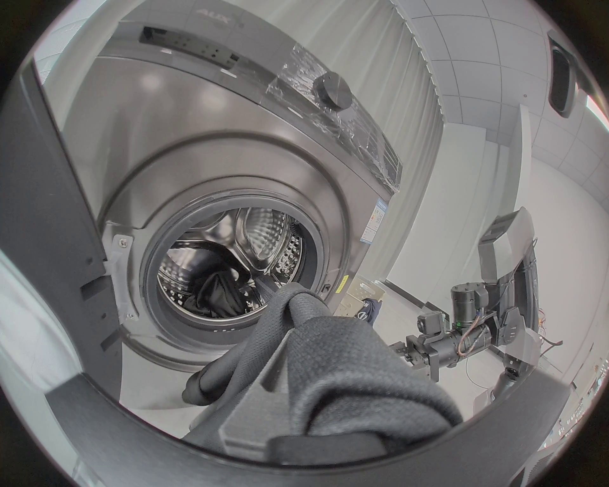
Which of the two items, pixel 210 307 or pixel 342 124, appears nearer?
pixel 342 124

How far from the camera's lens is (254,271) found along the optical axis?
60.1 cm

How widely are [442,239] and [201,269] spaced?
8.785 ft

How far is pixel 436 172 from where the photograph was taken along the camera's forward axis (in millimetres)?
1965

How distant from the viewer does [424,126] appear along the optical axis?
1.402 meters

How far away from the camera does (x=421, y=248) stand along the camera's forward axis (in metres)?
2.077

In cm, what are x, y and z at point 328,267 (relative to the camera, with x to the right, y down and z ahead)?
(5.4, 5.5, 36.3)

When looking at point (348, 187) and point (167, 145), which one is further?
point (348, 187)

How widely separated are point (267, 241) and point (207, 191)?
17.42 inches

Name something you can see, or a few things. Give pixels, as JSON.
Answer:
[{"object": "garment", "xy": [342, 374]}]

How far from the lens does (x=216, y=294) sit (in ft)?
1.304

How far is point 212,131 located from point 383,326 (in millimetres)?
1527

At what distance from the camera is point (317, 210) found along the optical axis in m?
0.275

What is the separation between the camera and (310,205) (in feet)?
0.862

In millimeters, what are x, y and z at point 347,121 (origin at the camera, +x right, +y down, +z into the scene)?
(66, -187, 214)

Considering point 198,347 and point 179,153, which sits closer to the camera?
point 179,153

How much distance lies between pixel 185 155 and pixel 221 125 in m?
0.050

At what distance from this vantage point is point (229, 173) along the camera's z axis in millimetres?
175
